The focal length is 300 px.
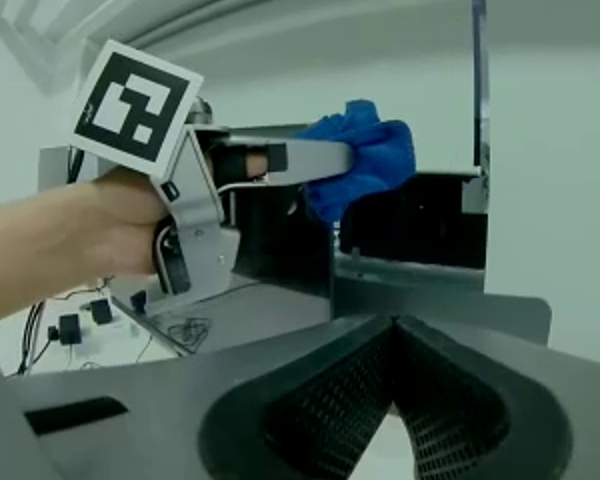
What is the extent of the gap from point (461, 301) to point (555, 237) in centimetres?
34.4

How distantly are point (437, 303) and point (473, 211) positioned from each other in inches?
13.11

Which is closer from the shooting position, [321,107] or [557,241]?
[557,241]

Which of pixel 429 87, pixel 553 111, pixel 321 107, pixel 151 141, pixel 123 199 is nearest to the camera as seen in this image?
pixel 151 141

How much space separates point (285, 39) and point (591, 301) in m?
1.101

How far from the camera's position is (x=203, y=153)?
0.193 meters

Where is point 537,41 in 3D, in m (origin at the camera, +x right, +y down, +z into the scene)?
(0.499, -0.425, 0.426)

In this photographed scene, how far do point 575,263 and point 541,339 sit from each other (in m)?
0.310

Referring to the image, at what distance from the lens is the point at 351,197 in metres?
0.236

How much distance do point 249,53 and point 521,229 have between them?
38.70 inches

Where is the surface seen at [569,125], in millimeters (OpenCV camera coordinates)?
(550, -221, 431)

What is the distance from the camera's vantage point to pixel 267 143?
0.655ft

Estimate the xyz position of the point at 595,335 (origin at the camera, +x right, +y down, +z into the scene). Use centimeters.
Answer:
(62.3, 25.7, 47.4)

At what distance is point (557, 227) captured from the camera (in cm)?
49.2

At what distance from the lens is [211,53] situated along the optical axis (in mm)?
1039

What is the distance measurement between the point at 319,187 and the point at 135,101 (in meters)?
0.138

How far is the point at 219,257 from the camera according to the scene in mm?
216

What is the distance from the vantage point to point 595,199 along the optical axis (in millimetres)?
430

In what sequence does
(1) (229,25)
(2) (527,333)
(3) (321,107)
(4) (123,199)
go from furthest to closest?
(1) (229,25)
(3) (321,107)
(2) (527,333)
(4) (123,199)

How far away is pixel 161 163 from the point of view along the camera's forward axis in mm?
172

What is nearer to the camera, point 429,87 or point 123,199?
point 123,199

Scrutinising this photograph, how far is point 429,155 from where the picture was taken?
636mm

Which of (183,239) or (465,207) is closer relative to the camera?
(183,239)
